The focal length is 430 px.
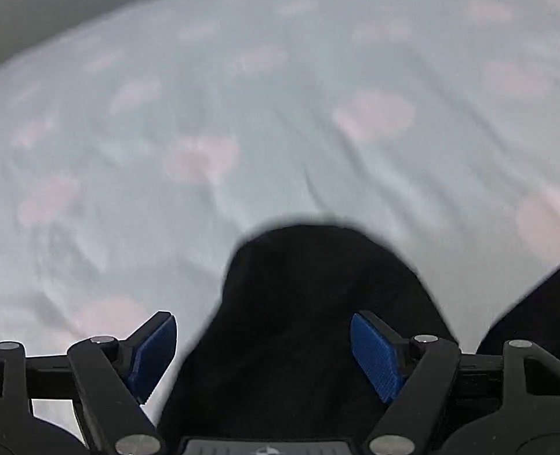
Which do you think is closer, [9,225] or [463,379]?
[463,379]

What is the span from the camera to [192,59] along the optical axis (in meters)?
0.53

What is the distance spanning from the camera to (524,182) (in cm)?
27.2

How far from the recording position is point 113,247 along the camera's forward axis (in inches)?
12.19

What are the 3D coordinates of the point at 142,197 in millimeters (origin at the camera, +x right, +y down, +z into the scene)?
(-113, -25, 343)

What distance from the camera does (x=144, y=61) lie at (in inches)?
22.10

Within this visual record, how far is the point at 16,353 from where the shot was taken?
0.09m

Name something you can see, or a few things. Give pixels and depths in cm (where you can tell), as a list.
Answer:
- black garment (311, 322)
- bed (323, 74): 42.4 cm

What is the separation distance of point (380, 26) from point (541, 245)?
36.5 centimetres

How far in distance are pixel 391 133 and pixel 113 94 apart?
14.14 inches

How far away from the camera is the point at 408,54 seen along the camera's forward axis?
1.392 ft

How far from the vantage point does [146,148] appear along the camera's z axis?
0.39 m

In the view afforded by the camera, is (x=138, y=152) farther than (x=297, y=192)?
Yes

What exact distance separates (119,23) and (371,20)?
1.792 feet

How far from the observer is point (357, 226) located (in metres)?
0.28

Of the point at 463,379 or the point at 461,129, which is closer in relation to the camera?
the point at 463,379

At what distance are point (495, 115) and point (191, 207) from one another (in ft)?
0.87

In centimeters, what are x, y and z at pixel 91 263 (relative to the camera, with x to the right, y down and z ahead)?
(-14.1, 2.8, 30.2)
